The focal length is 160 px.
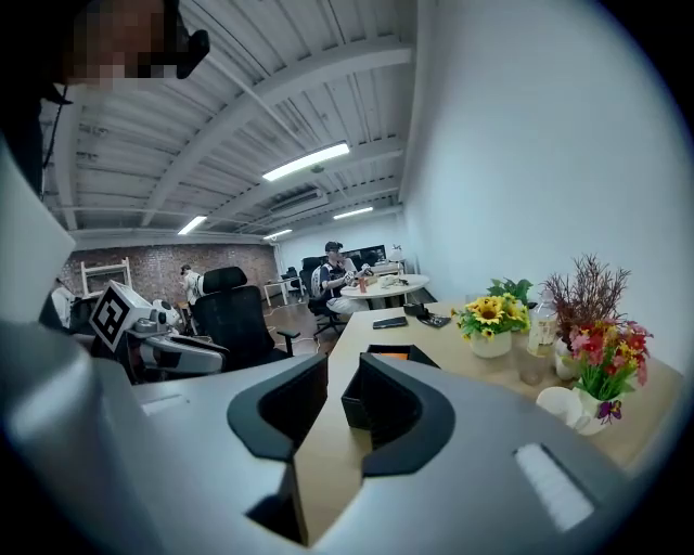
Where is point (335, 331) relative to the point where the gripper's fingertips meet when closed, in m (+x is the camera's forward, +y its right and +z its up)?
(2.325, -0.153, -0.806)

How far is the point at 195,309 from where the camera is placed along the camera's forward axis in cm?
94.4

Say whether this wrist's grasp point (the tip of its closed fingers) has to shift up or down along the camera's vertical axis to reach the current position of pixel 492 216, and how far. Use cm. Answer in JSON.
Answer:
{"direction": "up", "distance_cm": 48.1}

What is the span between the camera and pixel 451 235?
175.6 cm

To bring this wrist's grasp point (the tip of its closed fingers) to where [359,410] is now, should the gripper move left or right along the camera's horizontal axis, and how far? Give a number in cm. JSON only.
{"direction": "right", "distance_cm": 3.2}

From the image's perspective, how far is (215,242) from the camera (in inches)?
160.41

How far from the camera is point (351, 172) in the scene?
342.0 centimetres

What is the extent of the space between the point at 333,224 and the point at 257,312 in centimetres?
440.6

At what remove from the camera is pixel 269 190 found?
2971mm

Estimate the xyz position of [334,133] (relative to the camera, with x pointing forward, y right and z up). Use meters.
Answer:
(2.087, -0.180, 2.212)

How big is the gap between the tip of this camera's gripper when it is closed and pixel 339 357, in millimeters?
534

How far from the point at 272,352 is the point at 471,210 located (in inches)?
83.31

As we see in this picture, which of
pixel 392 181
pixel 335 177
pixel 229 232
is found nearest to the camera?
pixel 335 177

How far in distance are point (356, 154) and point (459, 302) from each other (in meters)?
2.84

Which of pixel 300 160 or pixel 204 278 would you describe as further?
pixel 300 160

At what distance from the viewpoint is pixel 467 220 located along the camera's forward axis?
4.266 ft

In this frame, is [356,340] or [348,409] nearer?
[348,409]

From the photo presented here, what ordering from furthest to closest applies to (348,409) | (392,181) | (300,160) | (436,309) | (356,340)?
(392,181) > (300,160) > (436,309) > (356,340) > (348,409)

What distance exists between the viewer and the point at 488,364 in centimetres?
33.7

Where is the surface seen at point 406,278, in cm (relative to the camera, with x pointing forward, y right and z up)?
(181.3, 68.9, -3.3)

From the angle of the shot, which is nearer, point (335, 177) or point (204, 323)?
point (204, 323)

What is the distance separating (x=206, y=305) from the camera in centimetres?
98.4

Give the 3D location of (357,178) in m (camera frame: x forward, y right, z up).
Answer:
(3.738, 0.281, 2.425)

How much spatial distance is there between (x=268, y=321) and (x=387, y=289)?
3.31 meters

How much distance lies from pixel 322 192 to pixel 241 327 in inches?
141.34

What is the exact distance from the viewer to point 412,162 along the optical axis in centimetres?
247.5

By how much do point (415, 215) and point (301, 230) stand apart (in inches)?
141.23
